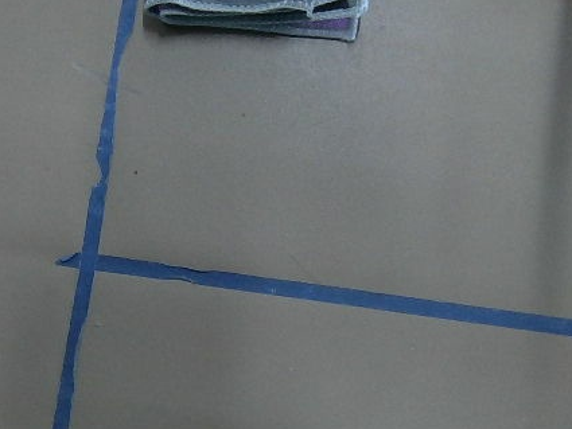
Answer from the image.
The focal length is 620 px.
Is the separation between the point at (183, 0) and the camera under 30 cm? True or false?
false

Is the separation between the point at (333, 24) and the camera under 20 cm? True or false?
false

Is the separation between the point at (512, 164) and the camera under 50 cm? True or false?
true

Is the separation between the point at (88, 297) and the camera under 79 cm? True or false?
true

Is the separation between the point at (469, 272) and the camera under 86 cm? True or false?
true

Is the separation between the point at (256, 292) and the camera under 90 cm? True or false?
true

